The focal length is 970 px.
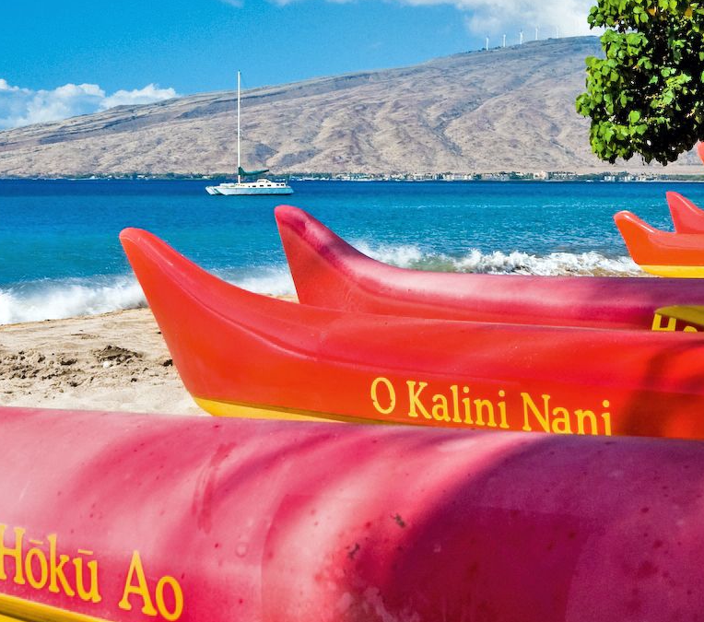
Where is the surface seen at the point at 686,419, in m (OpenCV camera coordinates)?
(1.04, 0.33, 3.29)

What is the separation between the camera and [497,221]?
4913 centimetres

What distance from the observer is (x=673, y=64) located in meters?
10.4

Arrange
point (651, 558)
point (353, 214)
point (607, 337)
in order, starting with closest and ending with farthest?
1. point (651, 558)
2. point (607, 337)
3. point (353, 214)

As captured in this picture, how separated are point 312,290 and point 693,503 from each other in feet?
13.0

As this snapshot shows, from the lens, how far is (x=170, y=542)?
5.85ft

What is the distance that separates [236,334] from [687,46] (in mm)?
7741

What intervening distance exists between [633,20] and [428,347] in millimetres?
8000

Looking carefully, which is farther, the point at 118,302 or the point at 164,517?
the point at 118,302

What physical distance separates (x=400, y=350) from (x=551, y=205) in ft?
224

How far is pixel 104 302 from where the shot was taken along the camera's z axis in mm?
16677

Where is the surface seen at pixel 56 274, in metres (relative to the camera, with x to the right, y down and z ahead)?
(-7.40, -0.90, 23.78)

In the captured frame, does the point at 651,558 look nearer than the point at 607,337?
Yes

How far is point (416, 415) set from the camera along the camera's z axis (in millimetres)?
3674

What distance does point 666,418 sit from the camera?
331cm

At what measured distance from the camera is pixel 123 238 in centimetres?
431

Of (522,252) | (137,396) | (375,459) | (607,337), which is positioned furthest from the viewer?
(522,252)

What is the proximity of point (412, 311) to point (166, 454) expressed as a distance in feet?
10.1

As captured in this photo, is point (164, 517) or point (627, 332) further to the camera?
point (627, 332)

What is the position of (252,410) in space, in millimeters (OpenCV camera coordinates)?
(-416, 405, 4039)

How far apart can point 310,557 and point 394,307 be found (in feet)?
11.1

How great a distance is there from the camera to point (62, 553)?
6.06ft

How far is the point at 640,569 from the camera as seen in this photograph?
1473 mm
